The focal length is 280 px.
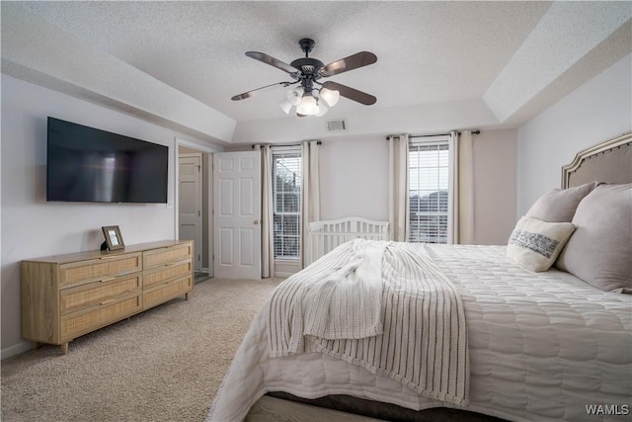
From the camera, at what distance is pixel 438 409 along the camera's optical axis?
1.14m

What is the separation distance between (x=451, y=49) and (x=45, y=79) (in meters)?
3.43

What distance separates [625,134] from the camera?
75.9 inches

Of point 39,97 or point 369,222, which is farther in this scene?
point 369,222

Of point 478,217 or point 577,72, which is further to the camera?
point 478,217

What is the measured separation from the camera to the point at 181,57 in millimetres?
2594

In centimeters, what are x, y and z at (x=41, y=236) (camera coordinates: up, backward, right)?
(-23, -251, -242)

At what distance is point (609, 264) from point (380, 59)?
7.35ft

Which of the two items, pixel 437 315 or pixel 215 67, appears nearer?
pixel 437 315

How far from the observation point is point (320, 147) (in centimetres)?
465

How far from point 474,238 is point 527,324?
335cm

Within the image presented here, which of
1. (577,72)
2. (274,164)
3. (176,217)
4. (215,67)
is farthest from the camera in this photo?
(274,164)

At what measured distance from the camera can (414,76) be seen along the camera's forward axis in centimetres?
298

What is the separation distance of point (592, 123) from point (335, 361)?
2.82 m

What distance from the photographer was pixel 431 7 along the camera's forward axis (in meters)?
1.94

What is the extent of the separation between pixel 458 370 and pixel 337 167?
12.3 ft

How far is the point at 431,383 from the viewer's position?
110 centimetres

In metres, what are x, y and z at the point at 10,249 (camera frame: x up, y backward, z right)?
(-0.31, -2.29, -2.46)

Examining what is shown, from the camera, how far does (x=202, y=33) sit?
7.31ft

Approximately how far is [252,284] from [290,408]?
10.7ft

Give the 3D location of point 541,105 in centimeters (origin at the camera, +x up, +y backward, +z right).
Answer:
(111, -300, 238)

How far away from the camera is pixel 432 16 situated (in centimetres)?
203

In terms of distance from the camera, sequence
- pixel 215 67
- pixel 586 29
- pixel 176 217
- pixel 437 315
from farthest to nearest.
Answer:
1. pixel 176 217
2. pixel 215 67
3. pixel 586 29
4. pixel 437 315
